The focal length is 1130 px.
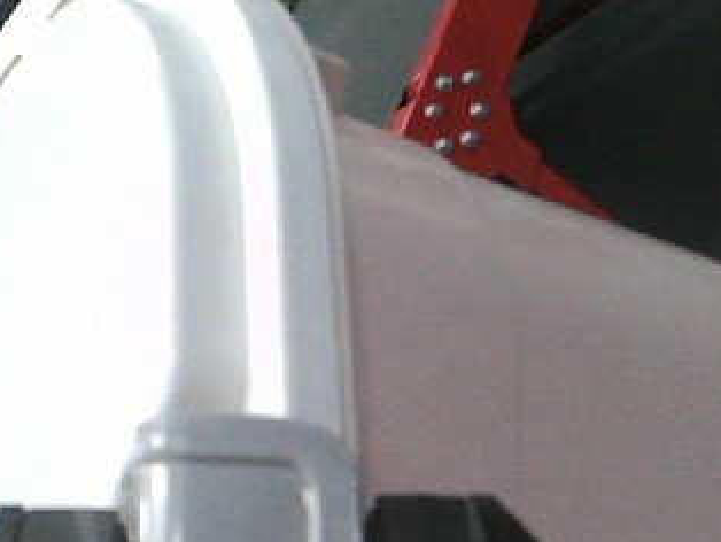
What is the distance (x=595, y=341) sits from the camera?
0.13 m

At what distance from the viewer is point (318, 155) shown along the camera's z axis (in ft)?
0.39

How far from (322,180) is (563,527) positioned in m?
0.04

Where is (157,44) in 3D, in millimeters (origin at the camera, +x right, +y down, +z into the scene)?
(-25, -27, 136)

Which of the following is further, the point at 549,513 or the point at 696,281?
the point at 696,281

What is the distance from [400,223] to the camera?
12.6 cm

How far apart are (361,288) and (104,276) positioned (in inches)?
1.14

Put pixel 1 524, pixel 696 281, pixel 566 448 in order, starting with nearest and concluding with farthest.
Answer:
pixel 1 524 → pixel 566 448 → pixel 696 281

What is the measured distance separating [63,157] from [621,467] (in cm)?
8.1

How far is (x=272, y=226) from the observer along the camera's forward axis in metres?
0.11

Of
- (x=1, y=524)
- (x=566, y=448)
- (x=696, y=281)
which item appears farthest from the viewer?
(x=696, y=281)

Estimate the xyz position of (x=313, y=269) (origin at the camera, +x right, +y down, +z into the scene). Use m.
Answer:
(-0.005, 0.000, 0.111)

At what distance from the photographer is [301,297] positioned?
109 millimetres

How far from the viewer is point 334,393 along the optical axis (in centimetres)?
11.3

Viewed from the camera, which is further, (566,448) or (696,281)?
(696,281)

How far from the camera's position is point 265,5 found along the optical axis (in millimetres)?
139

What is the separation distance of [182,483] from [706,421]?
6.9 cm

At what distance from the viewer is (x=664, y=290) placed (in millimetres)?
149

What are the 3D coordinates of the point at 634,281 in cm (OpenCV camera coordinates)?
(3.4, 0.1, 14.6)

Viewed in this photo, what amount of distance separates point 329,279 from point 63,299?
0.04 meters

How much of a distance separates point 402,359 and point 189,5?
0.06 metres

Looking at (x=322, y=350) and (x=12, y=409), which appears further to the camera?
(x=12, y=409)

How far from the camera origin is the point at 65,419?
0.403 feet
